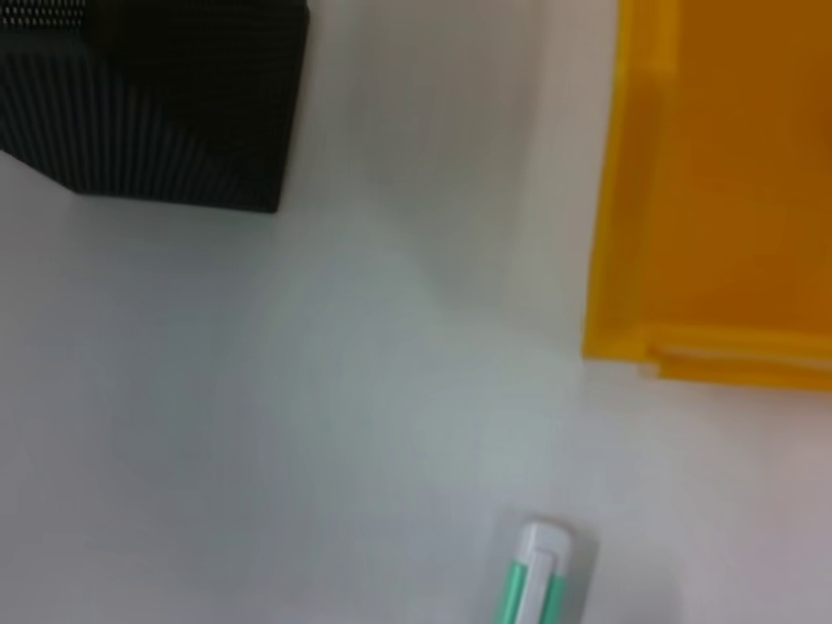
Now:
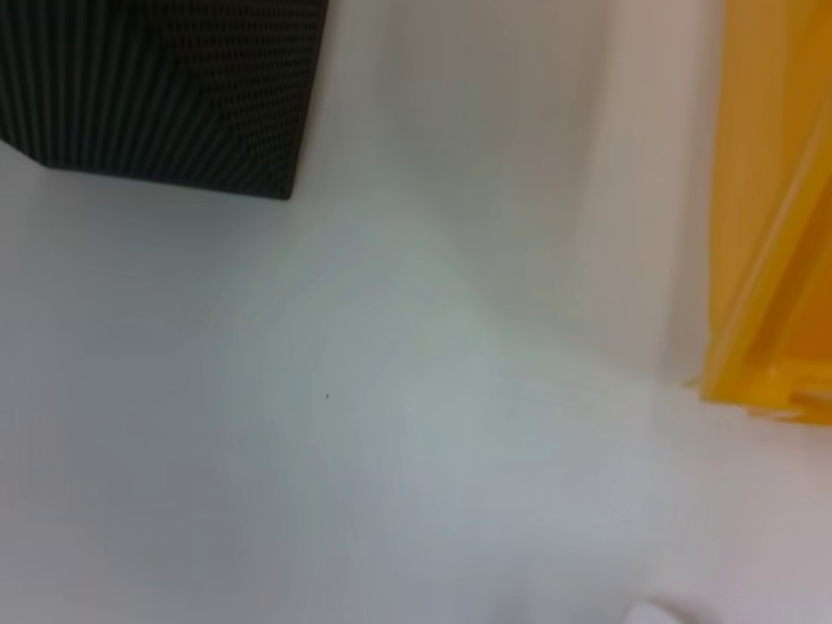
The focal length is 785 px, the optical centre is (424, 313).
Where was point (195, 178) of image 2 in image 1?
[197, 198]
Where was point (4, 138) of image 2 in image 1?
[41, 170]
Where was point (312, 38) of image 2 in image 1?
[291, 78]
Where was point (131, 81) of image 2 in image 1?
[136, 123]
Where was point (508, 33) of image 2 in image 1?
[456, 67]
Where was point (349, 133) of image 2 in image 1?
[324, 155]
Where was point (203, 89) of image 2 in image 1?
[192, 127]
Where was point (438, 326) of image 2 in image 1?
[400, 315]
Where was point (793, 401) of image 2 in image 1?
[648, 354]
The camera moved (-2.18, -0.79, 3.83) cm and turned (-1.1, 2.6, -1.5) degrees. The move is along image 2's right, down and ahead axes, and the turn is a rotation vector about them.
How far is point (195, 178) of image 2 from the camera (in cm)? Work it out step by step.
Same point in image 1: (197, 198)
Lens distortion: small
Without the rotation = (197, 198) rotated by (1.1, -2.6, 1.5) degrees = (160, 174)
Shift in x = 160 - 195 = -35 px
Pixels from centre = 160 - 424 = -264 px
Depth = (focal length * move right - pixels from centre * move ahead) / shift = (785 * (-2.18) - (-264) * 3.83) / (-35) = (-1711.3 - (-1011.12)) / (-35) = -700.18 / (-35) = 20.0 cm
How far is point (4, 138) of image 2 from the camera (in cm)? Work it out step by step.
Same point in image 1: (41, 170)
Lens distortion: small
Without the rotation = (41, 170) rotated by (1.1, -2.6, 1.5) degrees = (-2, 140)
Shift in x = -2 - 4 = -6 px, too small to triangulate
Estimated depth ≈ 19.8 cm
